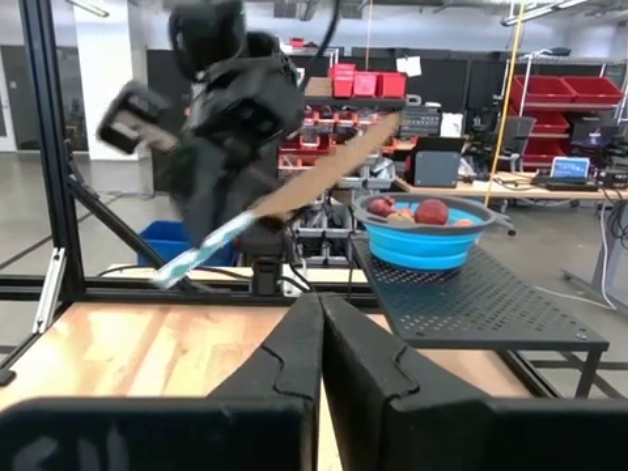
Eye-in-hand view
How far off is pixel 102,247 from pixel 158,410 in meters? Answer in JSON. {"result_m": 3.325}
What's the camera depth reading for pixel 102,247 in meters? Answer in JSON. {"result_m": 2.973}
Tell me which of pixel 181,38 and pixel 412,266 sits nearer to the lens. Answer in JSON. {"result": "pixel 181,38"}
